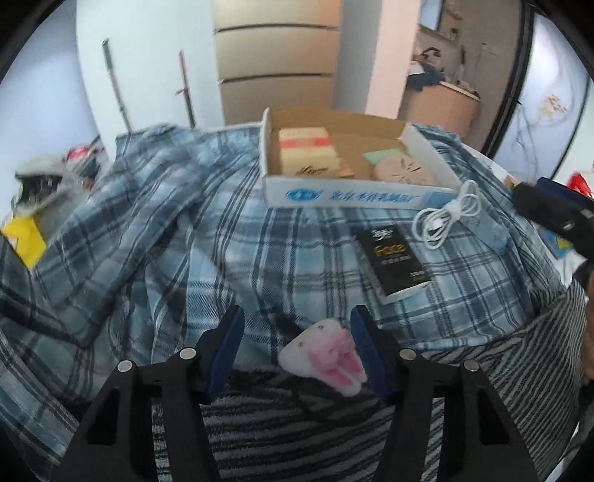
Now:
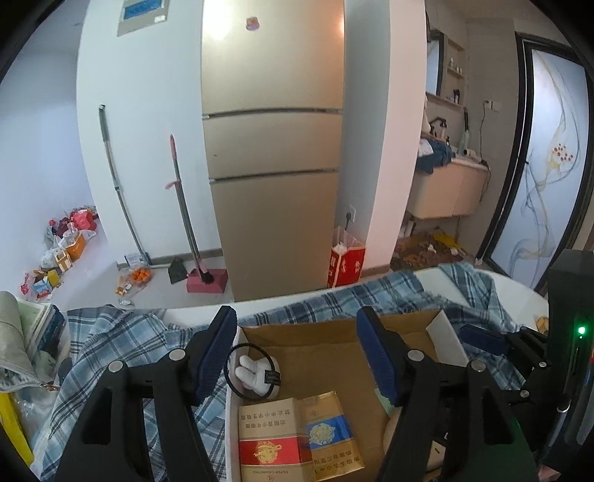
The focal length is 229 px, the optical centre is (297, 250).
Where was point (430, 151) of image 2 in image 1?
[420, 71]
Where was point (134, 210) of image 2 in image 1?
[138, 127]
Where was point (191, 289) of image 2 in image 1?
hidden
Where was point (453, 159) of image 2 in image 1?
[443, 83]
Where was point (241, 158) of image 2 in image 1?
[248, 63]
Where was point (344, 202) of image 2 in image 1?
hidden
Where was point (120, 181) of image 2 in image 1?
[125, 104]
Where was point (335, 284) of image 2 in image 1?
hidden
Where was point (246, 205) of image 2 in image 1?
[251, 102]
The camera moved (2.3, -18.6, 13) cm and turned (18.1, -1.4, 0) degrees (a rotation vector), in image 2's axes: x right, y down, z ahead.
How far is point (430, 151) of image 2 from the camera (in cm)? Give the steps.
In image 1: (420, 71)
Lens distortion: too large to triangulate
Depth by eye ≈ 100.4 cm
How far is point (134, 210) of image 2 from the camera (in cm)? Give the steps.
In image 1: (138, 127)
Lens distortion: too large to triangulate
Depth by eye ≈ 121.5 cm
